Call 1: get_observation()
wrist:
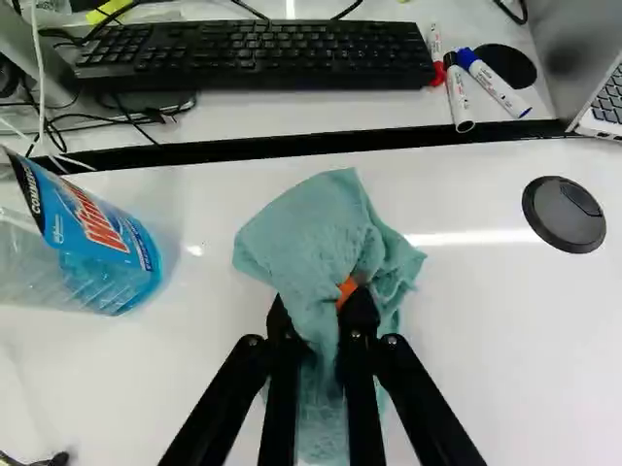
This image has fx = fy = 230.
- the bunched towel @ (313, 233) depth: 116 mm
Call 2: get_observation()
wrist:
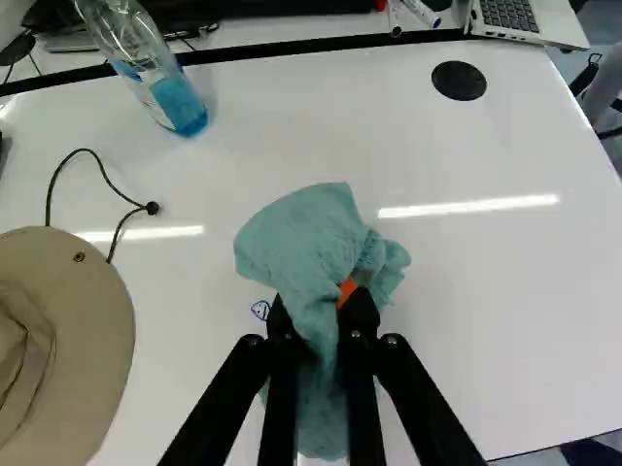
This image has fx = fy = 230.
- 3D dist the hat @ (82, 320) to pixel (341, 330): 322 mm
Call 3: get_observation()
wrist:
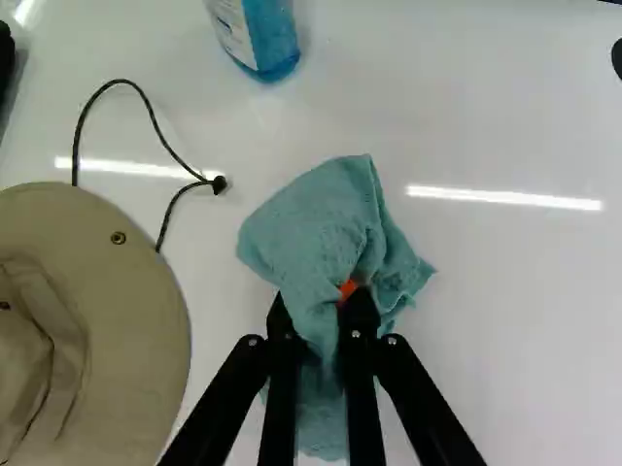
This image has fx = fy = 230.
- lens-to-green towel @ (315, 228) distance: 118 mm
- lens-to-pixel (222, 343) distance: 209 mm
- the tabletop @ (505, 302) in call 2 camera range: 270 mm
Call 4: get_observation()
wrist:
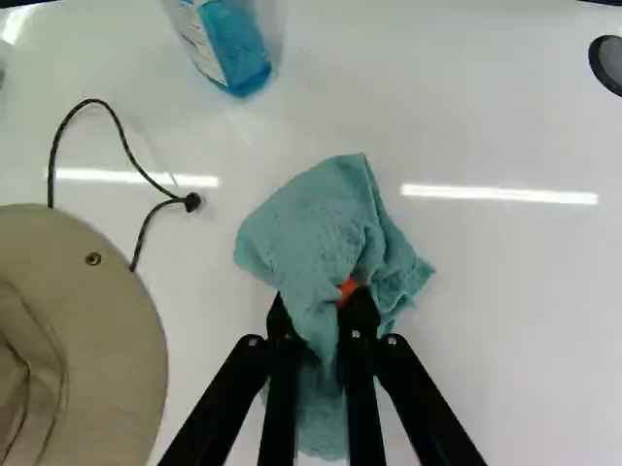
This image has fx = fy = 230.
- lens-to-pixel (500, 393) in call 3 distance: 198 mm
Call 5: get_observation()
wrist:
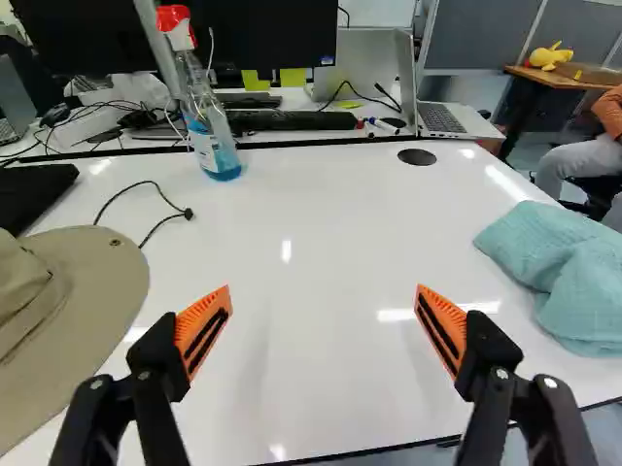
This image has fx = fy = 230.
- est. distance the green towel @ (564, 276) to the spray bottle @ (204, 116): 547 mm
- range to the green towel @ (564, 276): 237 mm
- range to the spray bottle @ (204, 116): 402 mm
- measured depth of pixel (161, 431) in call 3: 196 mm
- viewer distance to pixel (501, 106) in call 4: 241 mm
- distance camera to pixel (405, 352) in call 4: 116 mm
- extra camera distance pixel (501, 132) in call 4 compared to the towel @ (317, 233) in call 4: 120 mm
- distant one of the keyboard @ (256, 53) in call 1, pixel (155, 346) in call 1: The keyboard @ (256, 53) in call 1
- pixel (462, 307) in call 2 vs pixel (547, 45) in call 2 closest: Pixel (462, 307) in call 2
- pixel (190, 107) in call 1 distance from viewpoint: 281 mm
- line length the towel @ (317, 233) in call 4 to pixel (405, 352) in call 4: 74 mm
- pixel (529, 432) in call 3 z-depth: 192 mm
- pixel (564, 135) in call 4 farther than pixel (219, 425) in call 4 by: 146 mm
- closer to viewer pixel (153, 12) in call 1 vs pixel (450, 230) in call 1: Pixel (450, 230) in call 1
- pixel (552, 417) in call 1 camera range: 177 mm
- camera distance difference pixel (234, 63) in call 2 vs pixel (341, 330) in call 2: 274 mm
